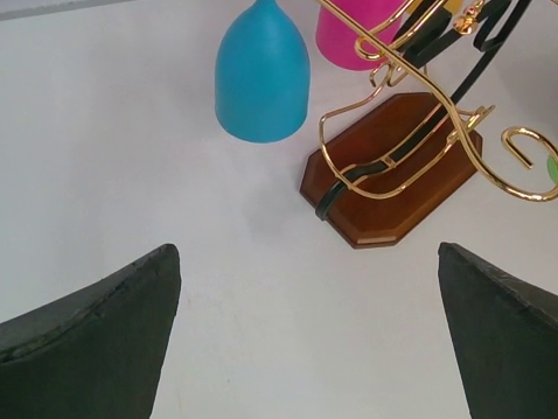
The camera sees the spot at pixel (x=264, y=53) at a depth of 12.9 in.
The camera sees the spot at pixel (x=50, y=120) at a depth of 22.0 in.
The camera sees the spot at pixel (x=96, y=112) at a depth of 22.1 in.
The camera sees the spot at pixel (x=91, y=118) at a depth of 22.0 in.
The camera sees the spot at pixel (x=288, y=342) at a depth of 17.4 in.
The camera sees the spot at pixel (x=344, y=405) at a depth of 16.4 in.
